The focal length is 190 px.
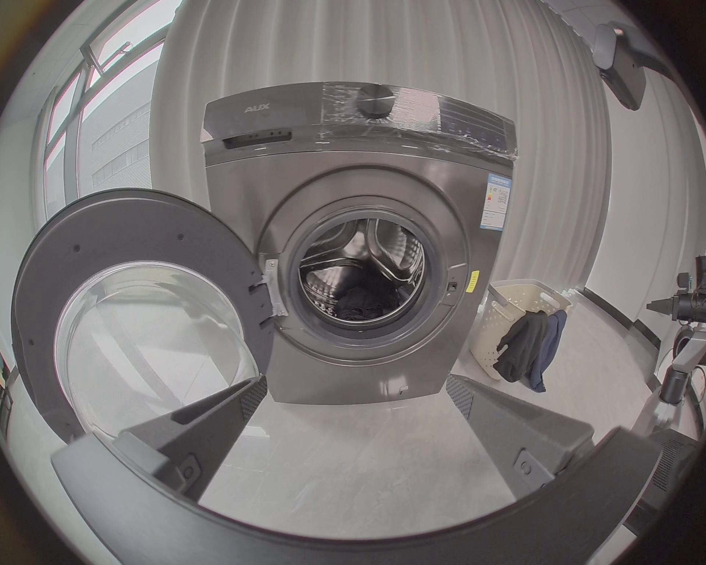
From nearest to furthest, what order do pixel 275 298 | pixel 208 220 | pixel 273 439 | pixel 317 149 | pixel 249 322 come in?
pixel 208 220 → pixel 317 149 → pixel 249 322 → pixel 275 298 → pixel 273 439

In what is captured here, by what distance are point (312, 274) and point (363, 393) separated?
447 mm

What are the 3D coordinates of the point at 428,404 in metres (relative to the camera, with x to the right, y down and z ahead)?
(0.270, 0.440, 0.583)

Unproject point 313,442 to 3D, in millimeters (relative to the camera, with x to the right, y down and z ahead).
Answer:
(-120, 491, 468)

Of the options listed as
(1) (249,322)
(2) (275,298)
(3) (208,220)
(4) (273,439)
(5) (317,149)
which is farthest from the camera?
(4) (273,439)

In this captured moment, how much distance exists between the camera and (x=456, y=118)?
0.236m

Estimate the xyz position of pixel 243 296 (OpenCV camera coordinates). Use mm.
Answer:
(-179, 25, 289)

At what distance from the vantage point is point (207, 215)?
21.5cm

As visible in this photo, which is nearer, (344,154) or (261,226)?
(344,154)

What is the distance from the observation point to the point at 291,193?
0.960ft

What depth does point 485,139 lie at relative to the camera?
247 millimetres

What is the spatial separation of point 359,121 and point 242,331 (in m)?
0.390

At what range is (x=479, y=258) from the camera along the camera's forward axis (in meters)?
0.363

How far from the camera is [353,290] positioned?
652mm

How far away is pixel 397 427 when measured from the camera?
1.691 ft

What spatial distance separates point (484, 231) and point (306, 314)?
0.415 metres

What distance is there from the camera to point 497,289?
694 millimetres

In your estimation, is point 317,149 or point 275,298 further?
point 275,298

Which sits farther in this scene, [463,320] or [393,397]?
[393,397]

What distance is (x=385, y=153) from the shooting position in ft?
0.873

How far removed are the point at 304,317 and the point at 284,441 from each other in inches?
16.93

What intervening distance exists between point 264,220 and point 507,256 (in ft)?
4.434

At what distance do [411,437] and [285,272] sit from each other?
0.610m
